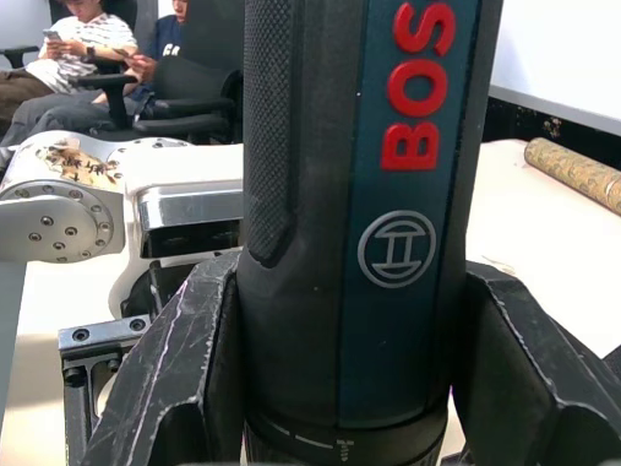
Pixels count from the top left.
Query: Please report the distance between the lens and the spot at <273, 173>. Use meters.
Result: 0.064 m
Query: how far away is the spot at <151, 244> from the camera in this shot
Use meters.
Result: 0.154 m
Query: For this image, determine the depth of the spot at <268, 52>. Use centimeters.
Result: 6.0 cm
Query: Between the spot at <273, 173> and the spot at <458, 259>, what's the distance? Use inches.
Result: 1.2 in
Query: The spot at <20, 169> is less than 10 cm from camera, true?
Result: no
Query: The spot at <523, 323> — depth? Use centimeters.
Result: 6.7 cm
